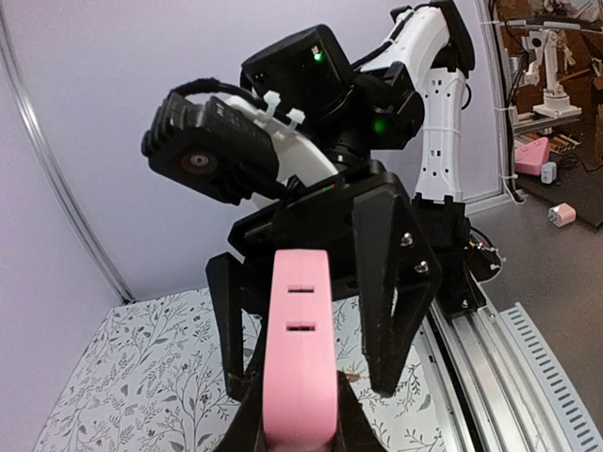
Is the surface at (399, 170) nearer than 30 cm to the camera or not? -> no
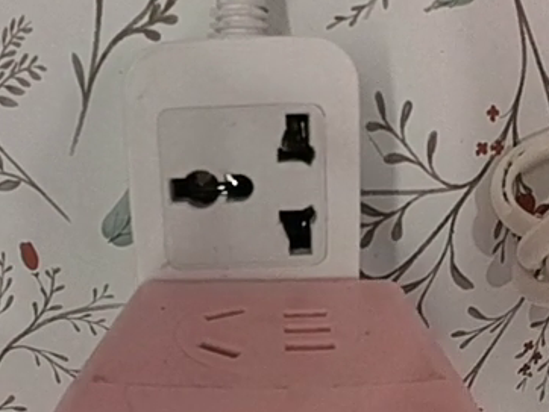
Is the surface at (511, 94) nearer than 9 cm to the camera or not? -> no
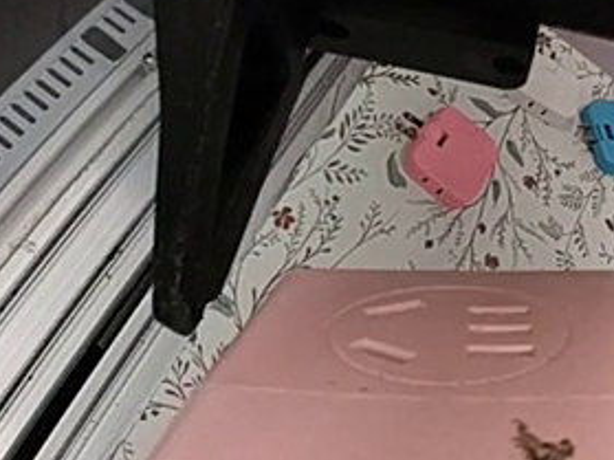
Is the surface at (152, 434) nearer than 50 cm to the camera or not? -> yes
